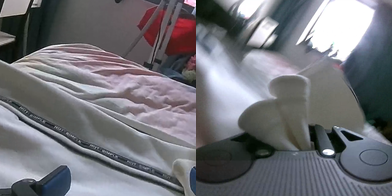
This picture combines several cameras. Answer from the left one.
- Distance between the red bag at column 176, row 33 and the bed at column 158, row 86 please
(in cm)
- 81.4 cm.
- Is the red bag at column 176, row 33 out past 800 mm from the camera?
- Yes.
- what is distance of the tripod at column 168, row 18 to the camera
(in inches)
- 41.6 in.
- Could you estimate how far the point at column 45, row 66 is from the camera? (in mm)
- 508 mm.
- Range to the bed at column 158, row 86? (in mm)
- 583 mm.
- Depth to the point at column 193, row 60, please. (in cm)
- 134.4 cm.
